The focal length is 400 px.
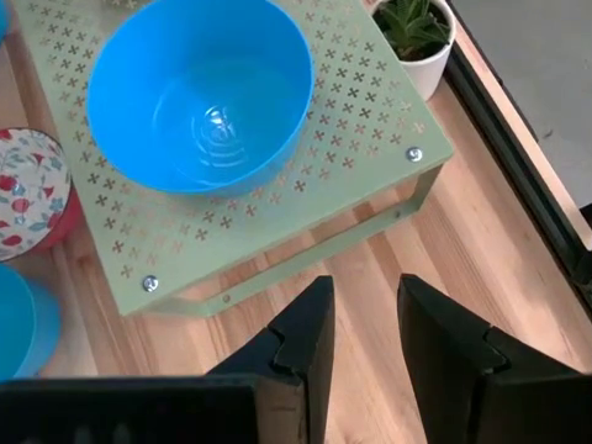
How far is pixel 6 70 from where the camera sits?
1.528 ft

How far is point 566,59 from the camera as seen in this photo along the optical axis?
4.025 ft

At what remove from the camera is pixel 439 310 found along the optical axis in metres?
0.078

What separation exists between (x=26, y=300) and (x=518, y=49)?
146.0cm

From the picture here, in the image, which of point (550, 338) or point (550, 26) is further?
point (550, 26)

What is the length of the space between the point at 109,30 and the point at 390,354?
0.327 metres

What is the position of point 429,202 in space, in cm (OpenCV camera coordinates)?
(12.4, -1.8, 36.2)

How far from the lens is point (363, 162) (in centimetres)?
23.7

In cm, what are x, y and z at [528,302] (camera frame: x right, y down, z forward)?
(20.1, 7.0, 32.8)

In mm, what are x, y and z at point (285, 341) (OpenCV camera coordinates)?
(-2, 20, 68)

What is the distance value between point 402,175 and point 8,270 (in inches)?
13.28

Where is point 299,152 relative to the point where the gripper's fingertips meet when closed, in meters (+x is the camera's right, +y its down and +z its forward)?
(-0.018, -0.061, 0.137)

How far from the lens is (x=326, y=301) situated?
0.086 m

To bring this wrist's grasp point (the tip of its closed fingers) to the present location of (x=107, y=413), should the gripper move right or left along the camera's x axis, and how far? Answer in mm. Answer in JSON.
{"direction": "left", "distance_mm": 37}

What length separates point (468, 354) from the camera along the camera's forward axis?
6.1 centimetres

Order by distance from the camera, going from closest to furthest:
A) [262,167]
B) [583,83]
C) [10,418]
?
[10,418], [262,167], [583,83]

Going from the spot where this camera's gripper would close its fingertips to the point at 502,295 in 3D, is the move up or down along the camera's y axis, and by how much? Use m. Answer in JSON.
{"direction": "down", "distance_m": 0.045}

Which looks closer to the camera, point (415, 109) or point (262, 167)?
point (262, 167)

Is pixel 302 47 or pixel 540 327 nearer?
pixel 302 47

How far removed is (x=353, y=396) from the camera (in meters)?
0.334

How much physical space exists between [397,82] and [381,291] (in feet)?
0.600

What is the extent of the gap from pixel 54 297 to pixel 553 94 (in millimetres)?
1411

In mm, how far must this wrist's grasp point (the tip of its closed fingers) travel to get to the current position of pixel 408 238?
263

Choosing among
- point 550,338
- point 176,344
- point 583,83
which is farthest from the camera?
point 583,83

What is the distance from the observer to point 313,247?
0.364 metres

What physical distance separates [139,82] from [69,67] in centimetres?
7.7

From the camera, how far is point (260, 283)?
14.43 inches
